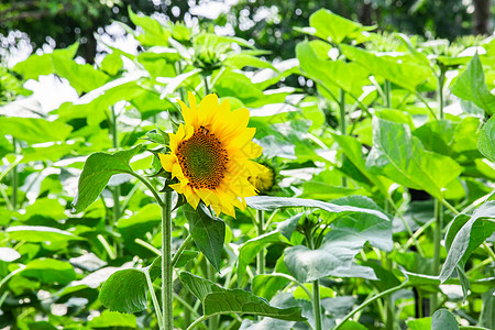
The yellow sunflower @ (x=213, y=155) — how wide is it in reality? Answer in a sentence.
For the yellow sunflower @ (x=213, y=155), the width is 156 millimetres.
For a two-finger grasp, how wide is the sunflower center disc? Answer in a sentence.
The span of the sunflower center disc from edge to edge is 80 millimetres.
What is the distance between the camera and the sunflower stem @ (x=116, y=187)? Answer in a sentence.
In camera coordinates, the sunflower stem @ (x=116, y=187) has a depth of 1809 millimetres.
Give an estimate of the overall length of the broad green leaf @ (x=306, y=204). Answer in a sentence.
In the real world, the longest dimension of the broad green leaf @ (x=306, y=204) is about 192 millimetres.
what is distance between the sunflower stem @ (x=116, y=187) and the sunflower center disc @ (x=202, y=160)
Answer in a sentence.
Between the sunflower stem @ (x=116, y=187) and the sunflower center disc @ (x=202, y=160), the distance is 673 millimetres.
